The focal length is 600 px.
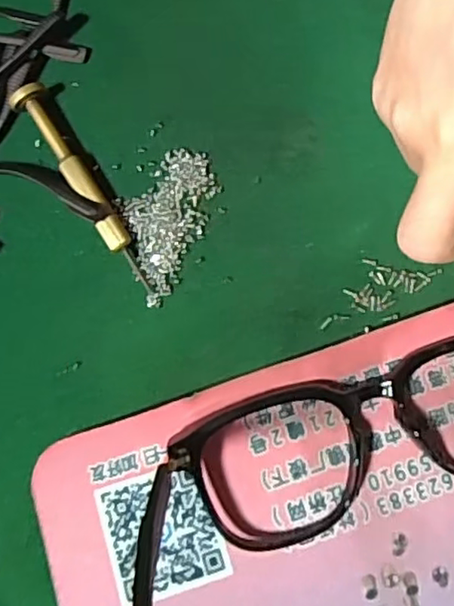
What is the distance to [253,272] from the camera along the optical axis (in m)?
0.238

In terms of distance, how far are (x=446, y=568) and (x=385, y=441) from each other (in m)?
0.043

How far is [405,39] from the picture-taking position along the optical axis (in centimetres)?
18.0

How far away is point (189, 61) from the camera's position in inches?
9.35

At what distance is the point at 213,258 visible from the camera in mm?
238

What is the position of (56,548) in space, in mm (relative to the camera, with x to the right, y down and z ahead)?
(-59, 80, 237)

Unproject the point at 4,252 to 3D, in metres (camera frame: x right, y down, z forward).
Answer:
(-0.088, -0.022, 0.242)

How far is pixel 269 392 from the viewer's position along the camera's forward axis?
230mm

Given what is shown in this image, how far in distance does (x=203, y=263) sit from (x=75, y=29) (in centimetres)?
11.5

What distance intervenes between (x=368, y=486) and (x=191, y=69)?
0.559 feet

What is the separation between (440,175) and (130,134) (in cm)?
12.3

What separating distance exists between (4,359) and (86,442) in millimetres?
45

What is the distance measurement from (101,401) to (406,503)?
0.372ft

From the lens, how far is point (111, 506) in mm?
237

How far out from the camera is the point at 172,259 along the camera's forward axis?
23.7 centimetres

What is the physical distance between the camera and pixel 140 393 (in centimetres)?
23.8

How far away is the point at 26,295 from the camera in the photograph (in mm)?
243

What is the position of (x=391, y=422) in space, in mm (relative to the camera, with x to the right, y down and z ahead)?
(59, 40, 233)
